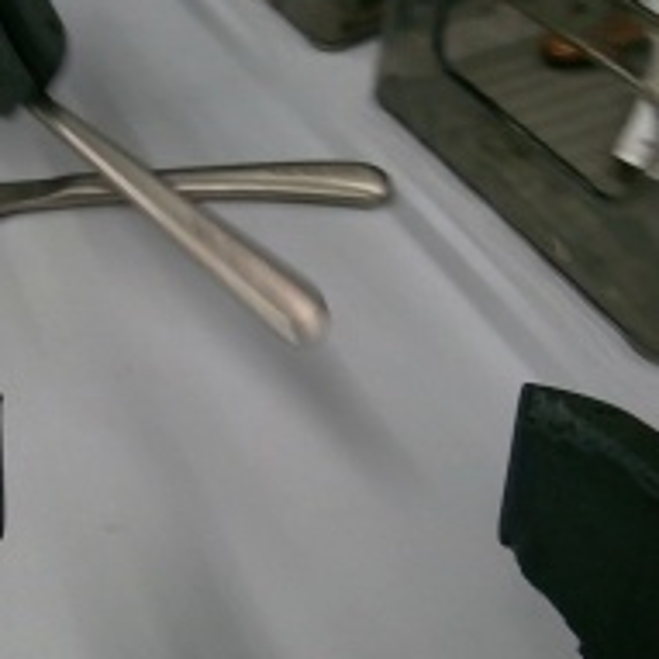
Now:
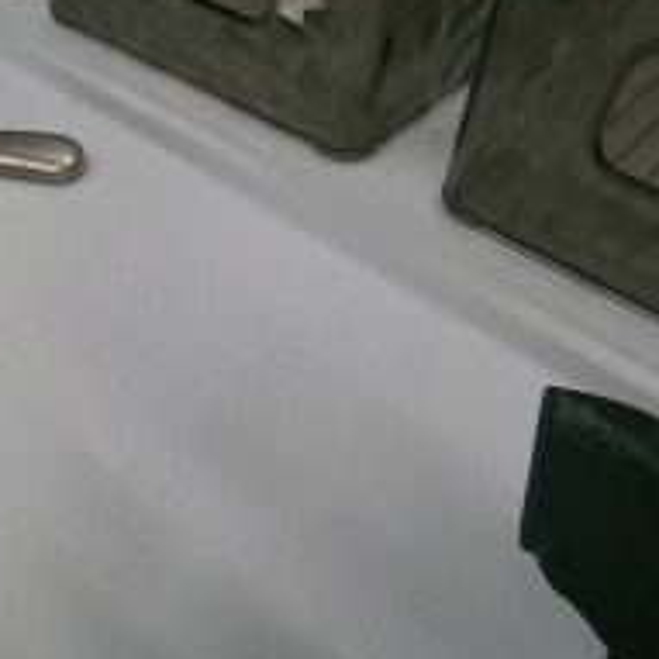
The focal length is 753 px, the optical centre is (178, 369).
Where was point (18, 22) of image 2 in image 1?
[337, 92]
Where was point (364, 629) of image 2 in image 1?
out of view
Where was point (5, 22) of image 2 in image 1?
[323, 89]
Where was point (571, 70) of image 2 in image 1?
out of view
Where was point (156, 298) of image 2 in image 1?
[419, 460]
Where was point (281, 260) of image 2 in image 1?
hidden
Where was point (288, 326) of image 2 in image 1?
hidden
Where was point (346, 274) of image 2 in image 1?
hidden
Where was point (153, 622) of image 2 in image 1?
out of view
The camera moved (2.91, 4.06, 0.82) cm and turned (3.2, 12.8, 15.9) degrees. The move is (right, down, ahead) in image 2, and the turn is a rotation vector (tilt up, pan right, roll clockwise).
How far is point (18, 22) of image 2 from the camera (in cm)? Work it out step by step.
In image 1: (337, 92)
Lens distortion: small
With the camera's turn undone = (337, 92) rotated by (-3.2, -12.8, -15.9) degrees = (94, 132)
Parallax in y = 132 − 22 = 110 px
Pixels from centre = 132 − 369 = -237 px
Depth = (focal length × move down − pixels from centre × move ahead) / parallax = (753 × 4.06 − (-237) × 0.82) / 110 = (3057.18 − (-194.34)) / 110 = 3251.52 / 110 = 29.6 cm
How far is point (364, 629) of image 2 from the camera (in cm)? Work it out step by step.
In image 1: out of view, so can't triangulate
Depth by eye ≈ 13.5 cm
